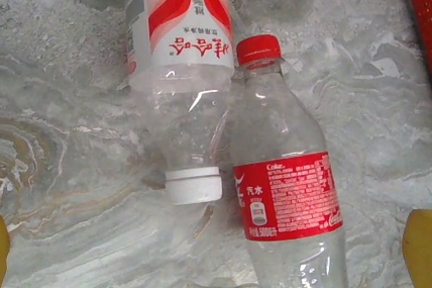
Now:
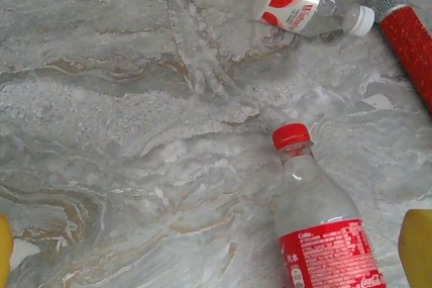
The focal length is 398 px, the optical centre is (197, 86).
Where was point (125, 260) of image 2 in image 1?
[84, 214]
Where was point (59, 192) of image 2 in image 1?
[8, 122]
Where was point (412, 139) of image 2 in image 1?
[410, 114]
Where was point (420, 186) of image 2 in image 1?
[408, 165]
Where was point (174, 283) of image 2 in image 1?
[138, 245]
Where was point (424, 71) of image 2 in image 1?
out of view
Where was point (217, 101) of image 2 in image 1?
hidden
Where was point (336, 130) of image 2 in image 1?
[339, 92]
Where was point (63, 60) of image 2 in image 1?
out of view
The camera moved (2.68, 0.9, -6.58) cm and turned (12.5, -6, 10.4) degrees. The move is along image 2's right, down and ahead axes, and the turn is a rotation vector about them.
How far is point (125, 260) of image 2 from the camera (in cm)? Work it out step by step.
Match in image 1: (84, 214)
Lens distortion: small
Without the rotation = (84, 214) rotated by (-12.5, 6, -10.4) degrees = (153, 331)
Shift in y = 331 - 260 = 71 px
Pixels from centre = 331 - 86 = 245 px
Depth = (focal length × move down - pixels from centre × move ahead) / shift = (398 × 0.9 - 245 × (-6.58)) / 71 = (358.2 - (-1612.1)) / 71 = 1970.3 / 71 = 27.8 cm
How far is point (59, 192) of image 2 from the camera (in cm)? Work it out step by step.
Match in image 1: (8, 122)
Lens distortion: small
Without the rotation = (8, 122) rotated by (-12.5, 6, -10.4) degrees = (66, 240)
Shift in y = 240 - 192 = 48 px
Pixels from centre = 240 - 86 = 154 px
Depth = (focal length × move down - pixels from centre × move ahead) / shift = (398 × 0.9 - 154 × (-6.58)) / 48 = (358.2 - (-1013.32)) / 48 = 1371.52 / 48 = 28.6 cm
